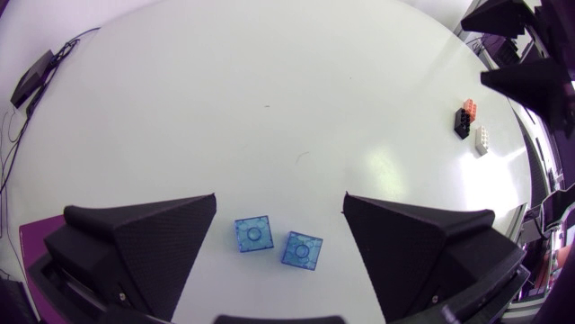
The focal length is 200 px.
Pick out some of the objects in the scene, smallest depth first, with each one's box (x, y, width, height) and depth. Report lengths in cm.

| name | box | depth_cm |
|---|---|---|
| blue translucent cube | [281, 231, 42, 39] | 16.3 |
| blue translucent cube | [234, 216, 39, 36] | 17.0 |

